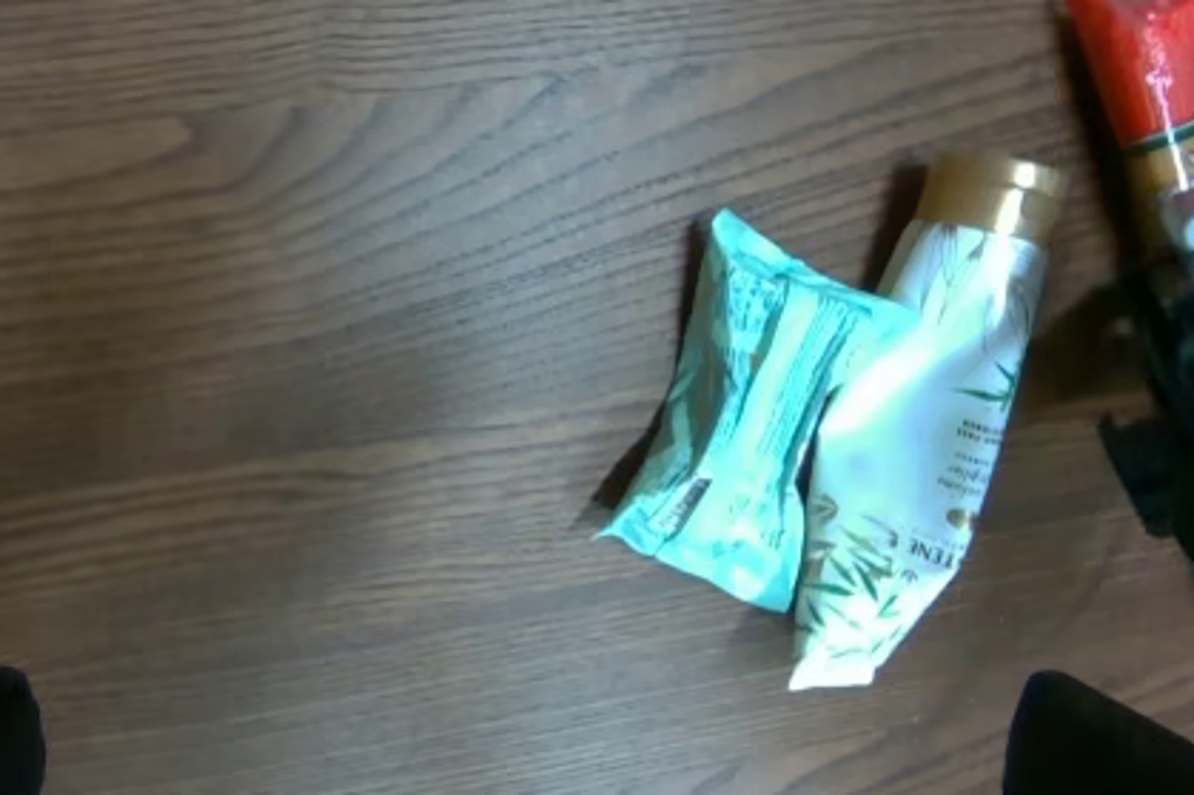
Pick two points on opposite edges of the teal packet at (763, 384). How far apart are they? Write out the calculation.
Physical span: about 11.9 cm
Opposite edges: (685, 572), (811, 270)
Span in pixels = sqrt((811 - 685)^2 + (572 - 270)^2) = 327 px
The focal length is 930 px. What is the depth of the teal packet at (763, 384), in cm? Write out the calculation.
Distance = focal length * physical span / span in pixels = 930 * 11.9 / 327 = 33.8 cm
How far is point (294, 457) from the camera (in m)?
0.34
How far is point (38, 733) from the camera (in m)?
0.10
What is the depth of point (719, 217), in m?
0.33
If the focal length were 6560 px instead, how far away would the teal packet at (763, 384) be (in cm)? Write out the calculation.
Distance = focal length * physical span / span in pixels = 6560 * 11.9 / 327 = 238.7 cm
